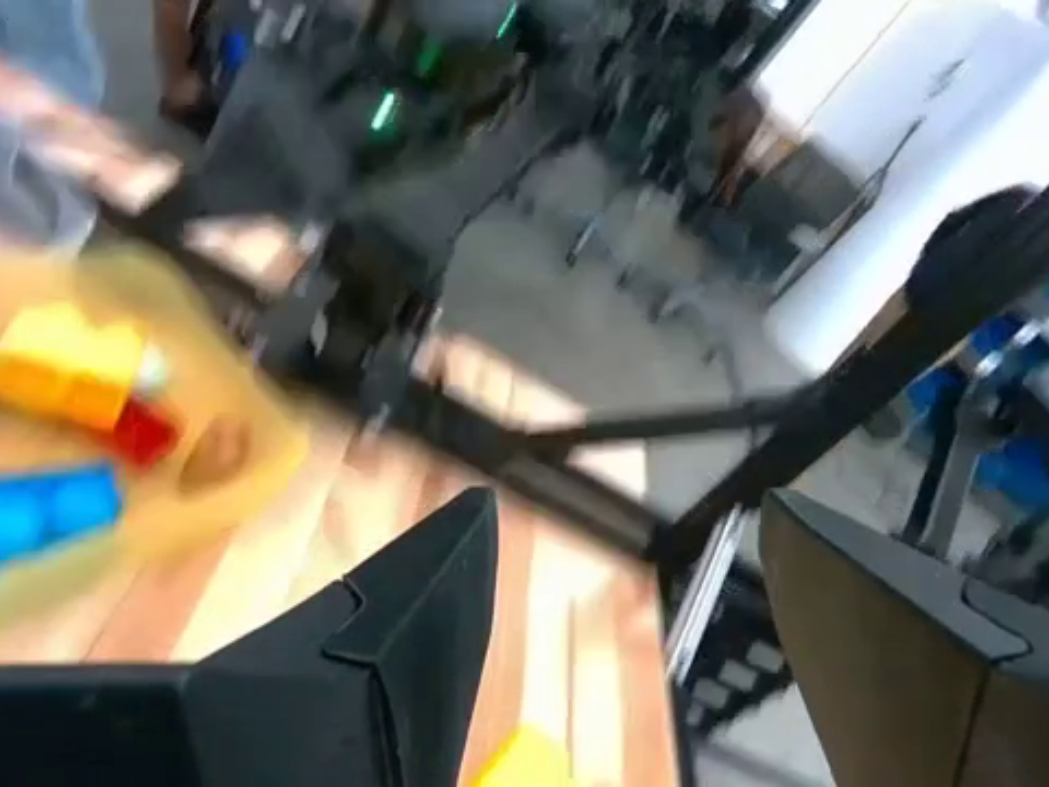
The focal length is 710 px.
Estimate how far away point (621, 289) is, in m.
3.575
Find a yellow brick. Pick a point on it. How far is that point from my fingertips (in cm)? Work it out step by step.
Where the fingertips would meet: at (638, 524), depth ≈ 11.0 cm
Yellow brick: at (66, 361), depth ≈ 38.6 cm
Ahead = object depth - fingertip depth = 38.6 - 11.0 = 27.6 cm
Right of the fingertips ≈ -28.8 cm
Down from the fingertips ≈ -4.0 cm
Distance = √(ahead² + right² + down²) = √(27.6² + (-28.8)² + (-4.0)²) = 40.1 cm
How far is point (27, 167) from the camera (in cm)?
46.7
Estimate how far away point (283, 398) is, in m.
0.550
